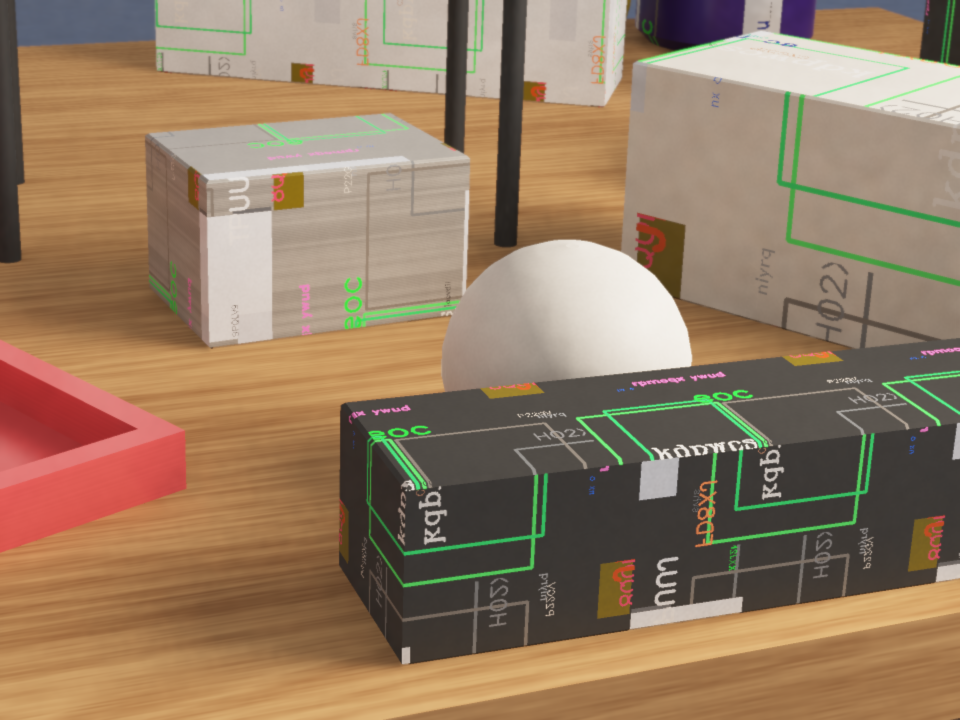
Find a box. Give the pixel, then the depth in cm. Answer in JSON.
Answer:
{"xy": [305, 227], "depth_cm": 51.4}

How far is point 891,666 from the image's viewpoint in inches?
15.40

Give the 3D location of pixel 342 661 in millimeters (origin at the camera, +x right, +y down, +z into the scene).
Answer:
(-26, 57, 362)

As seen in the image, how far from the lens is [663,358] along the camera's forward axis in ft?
1.356

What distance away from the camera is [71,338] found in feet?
1.701

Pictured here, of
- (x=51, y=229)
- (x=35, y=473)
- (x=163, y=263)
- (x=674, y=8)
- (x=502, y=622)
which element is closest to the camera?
(x=502, y=622)

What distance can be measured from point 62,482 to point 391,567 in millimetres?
86

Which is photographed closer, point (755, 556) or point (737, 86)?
point (755, 556)

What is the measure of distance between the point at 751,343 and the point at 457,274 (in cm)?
8.5

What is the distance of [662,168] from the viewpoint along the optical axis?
0.557m

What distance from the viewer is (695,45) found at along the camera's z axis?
89.2 centimetres

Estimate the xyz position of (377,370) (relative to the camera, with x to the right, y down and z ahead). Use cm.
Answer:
(-2.7, 0.3, 50.4)

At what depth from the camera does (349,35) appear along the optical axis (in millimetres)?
801

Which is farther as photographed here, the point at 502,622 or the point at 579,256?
the point at 579,256

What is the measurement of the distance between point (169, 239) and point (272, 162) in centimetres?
4.0

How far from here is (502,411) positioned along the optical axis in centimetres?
38.2

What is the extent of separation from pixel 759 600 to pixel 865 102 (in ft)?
0.595

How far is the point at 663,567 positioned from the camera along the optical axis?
374 mm
